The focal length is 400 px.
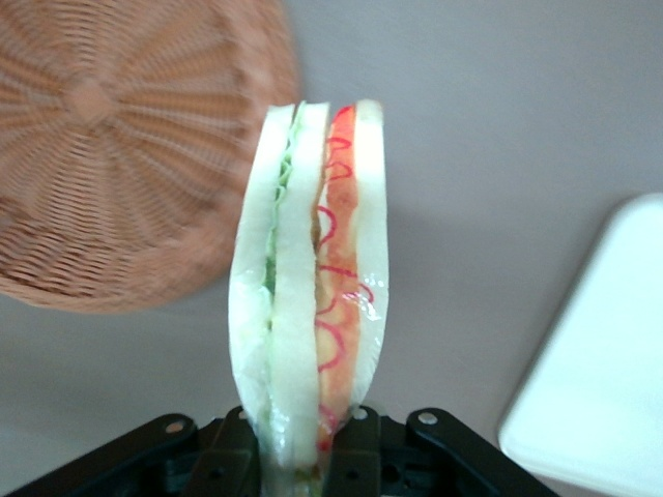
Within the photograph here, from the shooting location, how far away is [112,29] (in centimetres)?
27.2

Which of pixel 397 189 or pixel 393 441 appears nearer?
pixel 393 441

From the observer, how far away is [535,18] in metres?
0.275

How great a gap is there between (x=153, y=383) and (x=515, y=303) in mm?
329

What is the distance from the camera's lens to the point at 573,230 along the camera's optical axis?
0.318 m

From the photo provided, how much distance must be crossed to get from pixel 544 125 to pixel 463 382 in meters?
0.224

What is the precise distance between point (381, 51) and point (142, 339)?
307 mm

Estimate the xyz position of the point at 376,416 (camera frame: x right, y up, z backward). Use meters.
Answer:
(0.012, -0.047, -0.115)

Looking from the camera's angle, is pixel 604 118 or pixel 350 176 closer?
pixel 350 176

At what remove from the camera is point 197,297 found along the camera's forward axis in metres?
0.341

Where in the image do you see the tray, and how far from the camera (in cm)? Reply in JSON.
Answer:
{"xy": [601, 384], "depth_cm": 35.5}

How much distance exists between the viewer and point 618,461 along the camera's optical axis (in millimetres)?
378

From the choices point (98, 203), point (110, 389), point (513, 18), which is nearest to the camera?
point (513, 18)

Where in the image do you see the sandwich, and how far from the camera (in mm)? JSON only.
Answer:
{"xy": [310, 300], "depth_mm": 107}

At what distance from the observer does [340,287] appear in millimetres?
110

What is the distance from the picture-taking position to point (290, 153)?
0.428 ft

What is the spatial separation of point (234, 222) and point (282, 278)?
0.185m

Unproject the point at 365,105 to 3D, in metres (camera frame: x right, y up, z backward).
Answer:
(0.011, 0.052, -0.140)

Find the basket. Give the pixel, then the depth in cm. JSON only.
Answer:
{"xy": [114, 155], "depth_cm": 29.4}

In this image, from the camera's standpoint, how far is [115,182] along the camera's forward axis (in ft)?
0.983
